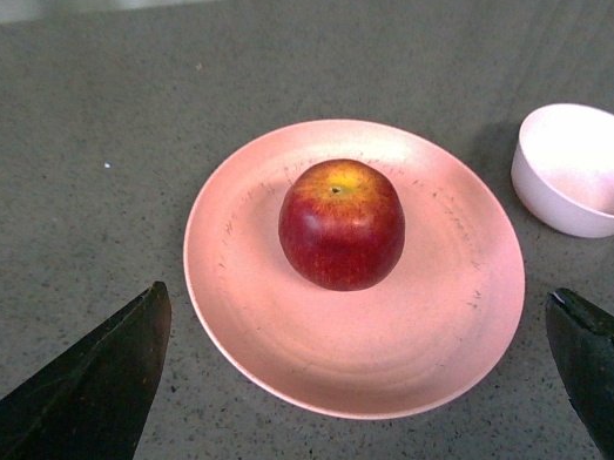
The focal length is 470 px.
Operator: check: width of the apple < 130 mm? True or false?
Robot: true
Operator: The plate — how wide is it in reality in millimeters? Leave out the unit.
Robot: 215
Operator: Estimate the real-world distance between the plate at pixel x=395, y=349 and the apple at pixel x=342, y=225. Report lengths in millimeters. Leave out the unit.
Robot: 88
